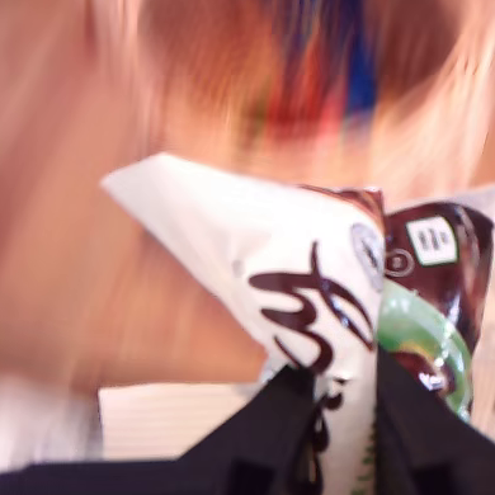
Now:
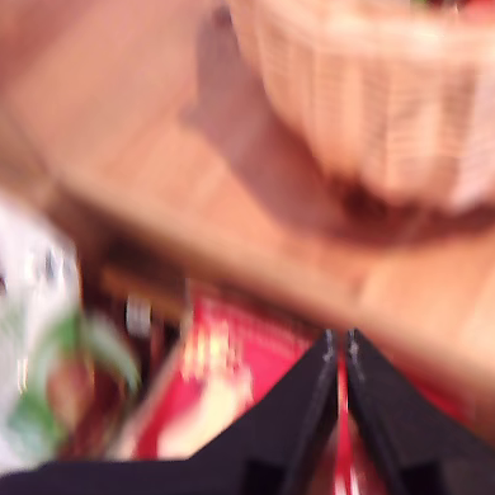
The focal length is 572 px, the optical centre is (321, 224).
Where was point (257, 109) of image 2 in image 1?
hidden
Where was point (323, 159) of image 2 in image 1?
hidden
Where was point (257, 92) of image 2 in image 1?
hidden
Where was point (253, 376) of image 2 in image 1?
hidden
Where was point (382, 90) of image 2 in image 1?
hidden
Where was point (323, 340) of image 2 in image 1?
on the gripper
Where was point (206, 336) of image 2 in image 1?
hidden
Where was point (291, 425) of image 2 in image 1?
on the gripper
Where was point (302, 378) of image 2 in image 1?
on the gripper
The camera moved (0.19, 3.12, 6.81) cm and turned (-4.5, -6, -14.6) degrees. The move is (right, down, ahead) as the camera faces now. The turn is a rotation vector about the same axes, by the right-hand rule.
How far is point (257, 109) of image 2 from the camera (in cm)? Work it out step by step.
In image 1: hidden, so can't triangulate
Depth ≈ 31.6 cm
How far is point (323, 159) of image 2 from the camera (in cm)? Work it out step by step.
In image 1: hidden, so can't triangulate
Depth ≈ 26.4 cm
